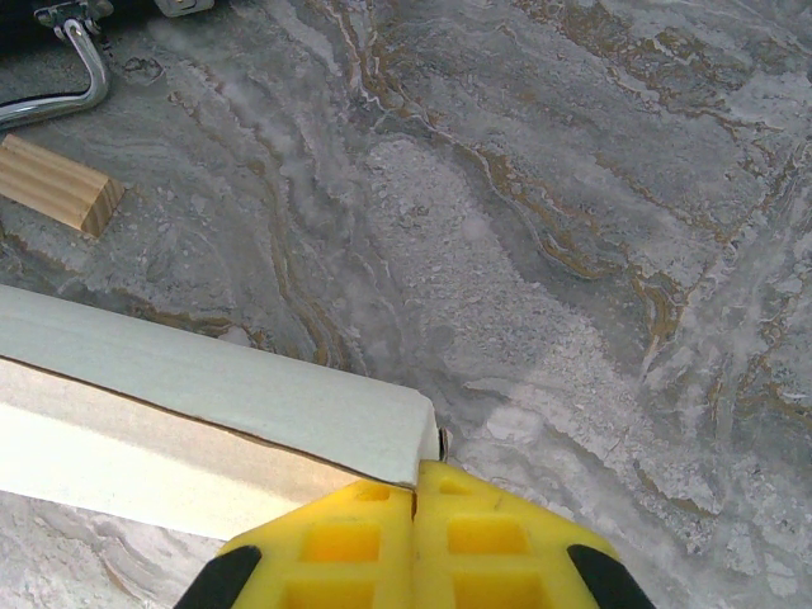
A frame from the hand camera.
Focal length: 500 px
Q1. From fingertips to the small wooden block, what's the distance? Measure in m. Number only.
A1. 0.248

